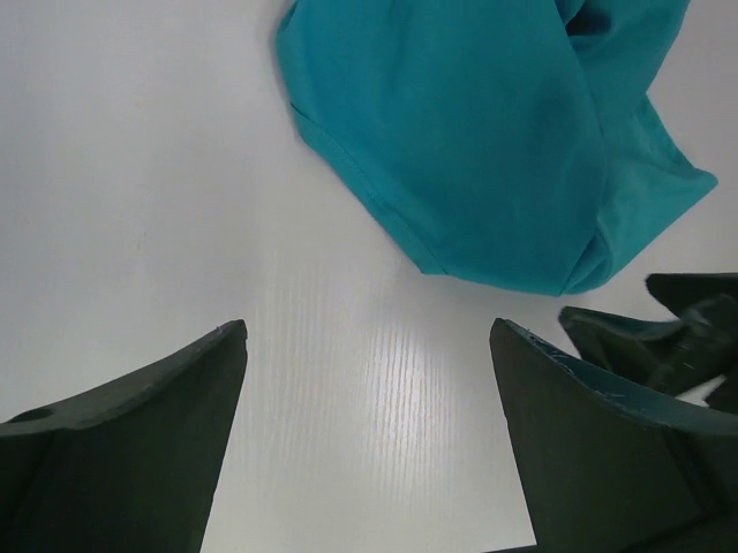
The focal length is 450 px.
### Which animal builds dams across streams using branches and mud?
The beaver

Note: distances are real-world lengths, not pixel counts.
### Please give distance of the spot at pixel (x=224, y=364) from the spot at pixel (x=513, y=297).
0.260 meters

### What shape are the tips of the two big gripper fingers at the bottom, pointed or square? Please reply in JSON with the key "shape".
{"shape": "pointed"}

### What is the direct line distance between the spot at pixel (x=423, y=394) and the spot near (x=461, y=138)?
0.183 meters

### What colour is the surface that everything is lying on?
The surface is a pale greyish white.

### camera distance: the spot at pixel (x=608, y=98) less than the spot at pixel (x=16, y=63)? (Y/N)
N

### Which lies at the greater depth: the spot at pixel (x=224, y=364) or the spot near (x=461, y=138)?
The spot near (x=461, y=138)

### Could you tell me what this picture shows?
It shows a piece of teal fabric lying on a pale surface, with the dark fingers of a gripper reaching in from the bottom.

